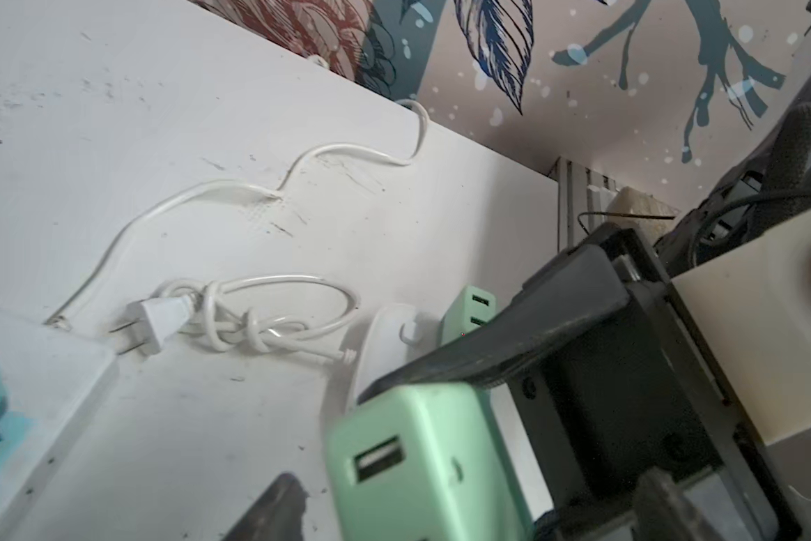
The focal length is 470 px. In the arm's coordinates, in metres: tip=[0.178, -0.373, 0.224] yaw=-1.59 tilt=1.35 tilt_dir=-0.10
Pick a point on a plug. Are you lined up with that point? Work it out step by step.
Plug: pixel (157, 316)
Where the gripper would land if lowered vertically: (463, 495)
Gap right in the picture ≈ -0.126 m
Gap up in the picture ≈ 0.142 m
Picture right, in the arm's axes = (cos(yaw), sin(yaw)) = (cos(-1.59), sin(-1.59)) = (-0.019, -1.000)
Picture up, in the arm's axes = (-sin(yaw), cos(yaw)) = (1.000, -0.019)
Move = gap right · picture right + gap up · picture up = -0.126 · (-0.019, -1.000) + 0.142 · (1.000, -0.019) = (0.144, 0.123) m
Target = tip + move = (0.178, -0.373) + (0.144, 0.123) = (0.322, -0.250) m
Length of the move = √(0.144² + 0.123²) = 0.189 m
Lined up (within 0.02 m)? 0.189 ≥ 0.02, so no
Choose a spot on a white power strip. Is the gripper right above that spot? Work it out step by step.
White power strip: pixel (54, 368)
Where the gripper would land if lowered vertically: (463, 495)
Gap right in the picture ≈ -0.155 m
Gap up in the picture ≈ 0.101 m
Picture right, in the arm's axes = (cos(yaw), sin(yaw)) = (cos(-1.59), sin(-1.59)) = (-0.019, -1.000)
Picture up, in the arm's axes = (-sin(yaw), cos(yaw)) = (1.000, -0.019)
Move = gap right · picture right + gap up · picture up = -0.155 · (-0.019, -1.000) + 0.101 · (1.000, -0.019) = (0.104, 0.153) m
Target = tip + move = (0.178, -0.373) + (0.104, 0.153) = (0.282, -0.220) m
Length of the move = √(0.104² + 0.153²) = 0.185 m
Lined up (within 0.02 m)? 0.185 ≥ 0.02, so no
